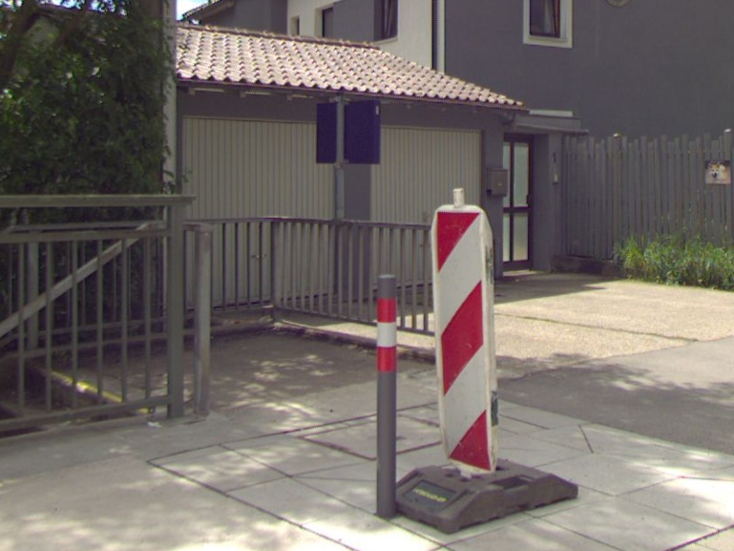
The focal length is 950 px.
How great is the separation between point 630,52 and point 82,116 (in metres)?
14.2

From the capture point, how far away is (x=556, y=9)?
18.5m

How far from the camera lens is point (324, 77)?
38.3 feet

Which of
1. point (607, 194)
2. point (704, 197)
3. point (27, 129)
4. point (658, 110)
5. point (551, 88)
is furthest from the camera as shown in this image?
point (658, 110)

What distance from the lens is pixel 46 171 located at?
739 cm

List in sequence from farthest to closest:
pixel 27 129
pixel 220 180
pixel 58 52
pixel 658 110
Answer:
1. pixel 658 110
2. pixel 220 180
3. pixel 58 52
4. pixel 27 129

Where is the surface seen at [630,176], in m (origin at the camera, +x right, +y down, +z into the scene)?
(3.97, -1.43, 13.99)

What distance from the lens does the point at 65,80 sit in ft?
24.2

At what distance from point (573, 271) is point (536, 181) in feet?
5.28

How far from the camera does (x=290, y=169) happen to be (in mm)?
11598

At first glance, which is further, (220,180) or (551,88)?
(551,88)

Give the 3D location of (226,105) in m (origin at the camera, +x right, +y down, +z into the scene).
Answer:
(-1.60, -1.88, 10.81)

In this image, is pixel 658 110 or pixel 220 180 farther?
pixel 658 110

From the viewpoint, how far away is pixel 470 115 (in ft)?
44.0

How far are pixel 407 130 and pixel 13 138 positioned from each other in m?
6.49

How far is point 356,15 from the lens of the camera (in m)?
19.6

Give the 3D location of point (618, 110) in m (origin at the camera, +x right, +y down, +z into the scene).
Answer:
(5.16, -3.25, 18.99)

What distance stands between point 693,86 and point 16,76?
1605 centimetres

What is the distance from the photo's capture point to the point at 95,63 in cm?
754

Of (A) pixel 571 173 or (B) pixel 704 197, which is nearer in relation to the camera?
(B) pixel 704 197

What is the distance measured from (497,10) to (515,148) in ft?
13.1

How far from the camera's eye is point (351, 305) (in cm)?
1094

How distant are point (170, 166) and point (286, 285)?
108 inches
